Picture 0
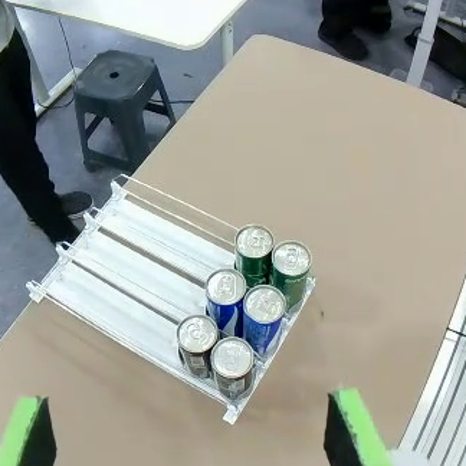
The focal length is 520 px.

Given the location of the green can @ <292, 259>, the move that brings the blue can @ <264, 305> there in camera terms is 4.1 cm right, 5.5 cm up and 2.9 cm forward.
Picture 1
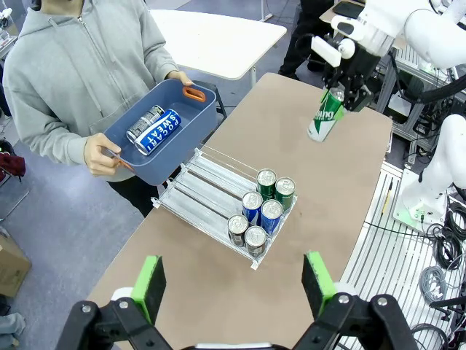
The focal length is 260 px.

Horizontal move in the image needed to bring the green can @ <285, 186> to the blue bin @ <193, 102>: left.
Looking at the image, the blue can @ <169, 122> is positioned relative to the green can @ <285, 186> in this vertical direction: up.
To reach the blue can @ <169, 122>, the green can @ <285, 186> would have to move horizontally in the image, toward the left.
